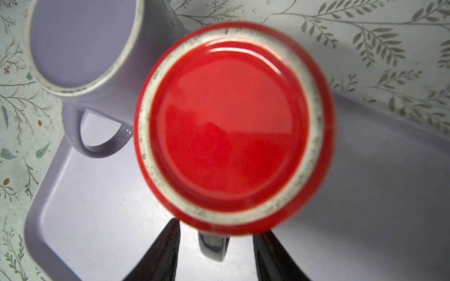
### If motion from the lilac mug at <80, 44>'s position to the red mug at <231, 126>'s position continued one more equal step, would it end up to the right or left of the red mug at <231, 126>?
right

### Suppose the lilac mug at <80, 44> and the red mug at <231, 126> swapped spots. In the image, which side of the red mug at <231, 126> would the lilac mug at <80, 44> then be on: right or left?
right

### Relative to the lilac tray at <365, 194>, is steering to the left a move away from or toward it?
away from

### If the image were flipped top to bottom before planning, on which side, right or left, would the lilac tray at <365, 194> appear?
right

